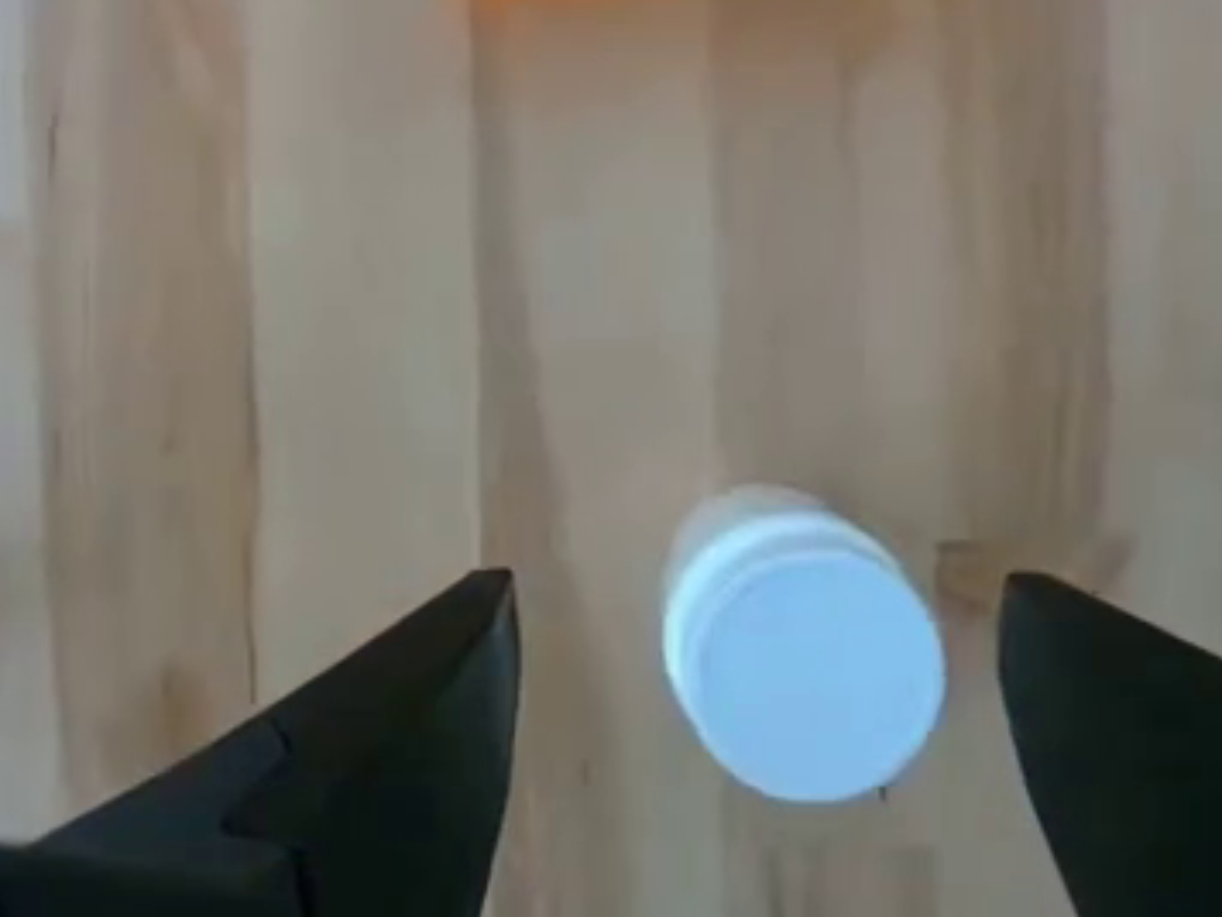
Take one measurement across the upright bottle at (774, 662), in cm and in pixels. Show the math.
Physical span ≈ 3.9 cm
Opposite edges: (701, 736), (888, 549)
Span in the image = √((888 − 701)² + (736 − 549)²) = 264 px
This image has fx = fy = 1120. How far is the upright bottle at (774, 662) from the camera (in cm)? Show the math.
Depth = focal length × physical span / span in the image = 1120 × 3.9 / 264 = 16.5 cm
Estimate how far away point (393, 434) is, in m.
0.236
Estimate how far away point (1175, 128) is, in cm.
23.1
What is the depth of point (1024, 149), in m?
0.231
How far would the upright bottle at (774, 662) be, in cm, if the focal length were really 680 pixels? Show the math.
Depth = focal length × physical span / span in the image = 680 × 3.9 / 264 = 10.0 cm
